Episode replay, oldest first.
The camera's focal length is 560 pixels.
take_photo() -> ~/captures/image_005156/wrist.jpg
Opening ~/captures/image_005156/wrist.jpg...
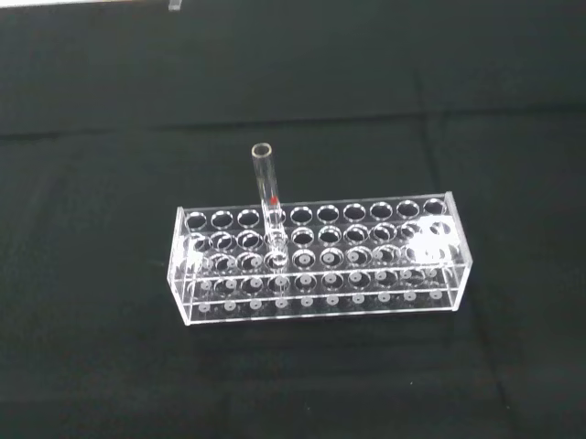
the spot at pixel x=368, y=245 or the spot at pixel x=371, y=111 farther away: the spot at pixel x=371, y=111
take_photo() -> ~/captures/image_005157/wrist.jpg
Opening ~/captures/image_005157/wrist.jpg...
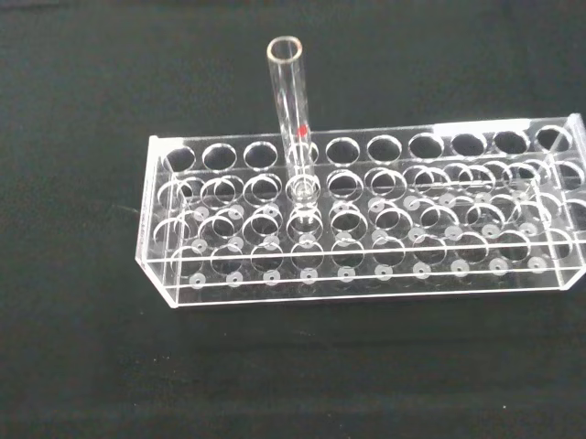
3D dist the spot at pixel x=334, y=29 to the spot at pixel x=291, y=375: 290 mm
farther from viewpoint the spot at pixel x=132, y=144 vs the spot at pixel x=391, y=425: the spot at pixel x=132, y=144
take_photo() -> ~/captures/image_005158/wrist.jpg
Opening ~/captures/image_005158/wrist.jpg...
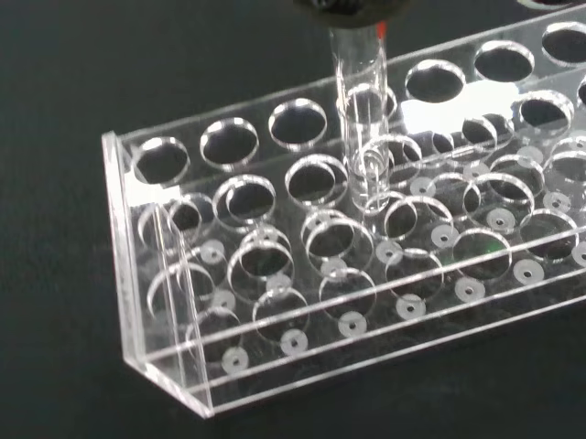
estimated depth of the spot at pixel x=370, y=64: 162 mm
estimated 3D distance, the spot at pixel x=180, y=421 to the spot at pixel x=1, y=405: 76 mm
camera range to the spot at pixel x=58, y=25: 345 mm
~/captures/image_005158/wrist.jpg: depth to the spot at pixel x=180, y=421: 214 mm
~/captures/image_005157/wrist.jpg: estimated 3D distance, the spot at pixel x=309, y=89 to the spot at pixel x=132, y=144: 141 mm
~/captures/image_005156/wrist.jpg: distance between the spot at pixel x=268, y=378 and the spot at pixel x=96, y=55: 572 mm
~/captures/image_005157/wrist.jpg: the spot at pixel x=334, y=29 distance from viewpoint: 470 mm
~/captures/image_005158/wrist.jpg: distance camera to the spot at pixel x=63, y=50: 332 mm
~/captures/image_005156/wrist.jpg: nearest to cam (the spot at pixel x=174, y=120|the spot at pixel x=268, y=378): the spot at pixel x=268, y=378
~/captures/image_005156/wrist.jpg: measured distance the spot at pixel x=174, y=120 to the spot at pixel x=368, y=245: 345 mm
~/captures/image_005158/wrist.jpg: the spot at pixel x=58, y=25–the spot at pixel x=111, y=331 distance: 209 mm
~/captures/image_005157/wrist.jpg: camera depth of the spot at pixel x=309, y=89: 439 mm
